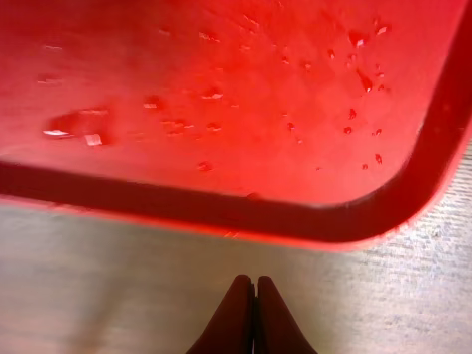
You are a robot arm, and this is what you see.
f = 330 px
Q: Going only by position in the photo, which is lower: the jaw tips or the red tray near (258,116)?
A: the jaw tips
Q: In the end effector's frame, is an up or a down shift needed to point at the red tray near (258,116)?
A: up
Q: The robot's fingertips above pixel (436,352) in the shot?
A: yes
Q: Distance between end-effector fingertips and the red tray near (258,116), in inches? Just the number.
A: 3.3
